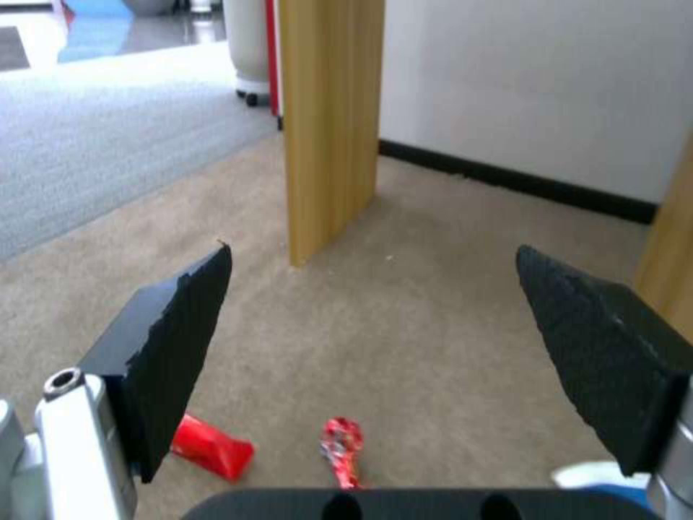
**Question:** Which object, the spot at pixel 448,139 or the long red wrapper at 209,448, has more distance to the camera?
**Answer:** The spot at pixel 448,139

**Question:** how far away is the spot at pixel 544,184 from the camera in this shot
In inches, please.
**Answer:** Approximately 40.1 inches

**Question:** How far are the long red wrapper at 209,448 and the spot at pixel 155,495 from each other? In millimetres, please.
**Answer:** Approximately 77 millimetres

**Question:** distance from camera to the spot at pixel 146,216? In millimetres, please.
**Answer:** Approximately 923 millimetres

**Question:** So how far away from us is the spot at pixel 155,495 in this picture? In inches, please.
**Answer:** Approximately 16.7 inches

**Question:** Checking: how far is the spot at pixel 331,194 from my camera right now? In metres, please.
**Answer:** Approximately 0.823 metres

